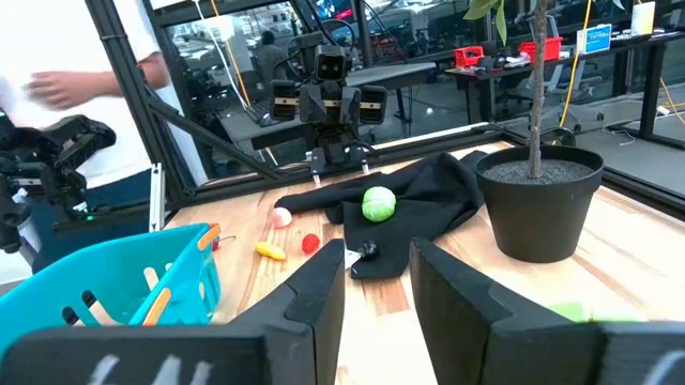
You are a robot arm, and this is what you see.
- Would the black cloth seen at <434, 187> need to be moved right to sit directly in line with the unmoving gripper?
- No
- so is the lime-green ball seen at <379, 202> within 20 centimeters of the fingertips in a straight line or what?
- No
